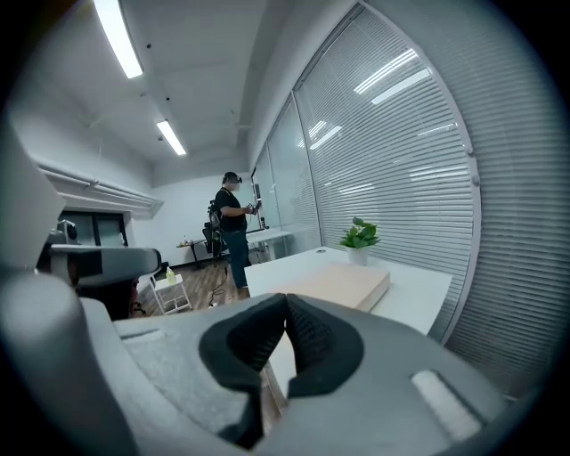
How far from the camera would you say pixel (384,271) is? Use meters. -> 0.36m
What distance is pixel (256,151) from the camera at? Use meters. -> 2.81m
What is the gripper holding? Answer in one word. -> Nothing
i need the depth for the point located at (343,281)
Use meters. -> 0.36m
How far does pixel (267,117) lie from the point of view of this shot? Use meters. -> 1.85m
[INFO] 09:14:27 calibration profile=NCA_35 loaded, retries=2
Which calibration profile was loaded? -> The loaded calibration profile was NCA_35.
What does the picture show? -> A wrist-camera view of an office-like room shows a dark gripper in front of a white table with a potted plant, with a person standing farther back by the glass partition.
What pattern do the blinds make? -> The blinds make a pattern of thin horizontal stripes.
